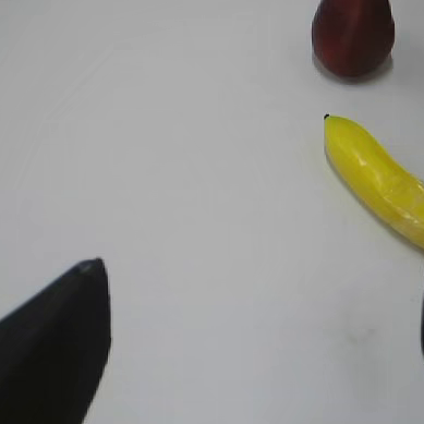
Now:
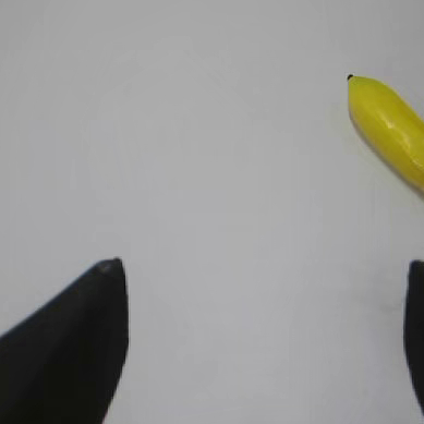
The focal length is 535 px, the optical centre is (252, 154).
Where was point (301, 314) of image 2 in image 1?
[271, 343]
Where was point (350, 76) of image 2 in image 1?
[326, 116]
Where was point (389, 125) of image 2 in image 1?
[362, 163]
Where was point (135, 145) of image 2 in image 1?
[116, 173]
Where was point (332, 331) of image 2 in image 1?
[301, 362]
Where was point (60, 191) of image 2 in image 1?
[38, 214]
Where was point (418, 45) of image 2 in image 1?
[391, 90]
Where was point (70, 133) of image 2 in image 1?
[51, 159]
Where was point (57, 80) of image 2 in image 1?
[42, 107]
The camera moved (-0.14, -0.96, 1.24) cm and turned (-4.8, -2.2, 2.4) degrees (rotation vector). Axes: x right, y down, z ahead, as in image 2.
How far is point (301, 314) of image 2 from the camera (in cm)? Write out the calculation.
In image 1: (271, 343)
Lens distortion: small
Without the rotation = (271, 343) rotated by (4.8, 2.2, -2.4) degrees = (298, 293)
Parallax in y = 293 - 314 = -21 px
Pixels from centre = 293 - 154 = 139 px
Depth = (focal length * move down - pixels from centre * move ahead) / parallax = (535 * (-0.96) - 139 * 1.24) / (-21) = (-513.6 - 172.36) / (-21) = -685.96 / (-21) = 32.7 cm
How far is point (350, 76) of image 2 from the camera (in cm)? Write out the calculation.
In image 1: (326, 116)
Lens distortion: small
Without the rotation = (326, 116) rotated by (4.8, 2.2, -2.4) degrees = (345, 67)
Parallax in y = 67 - 76 = -9 px, too small to triangulate
Estimated depth ~ 39.9 cm
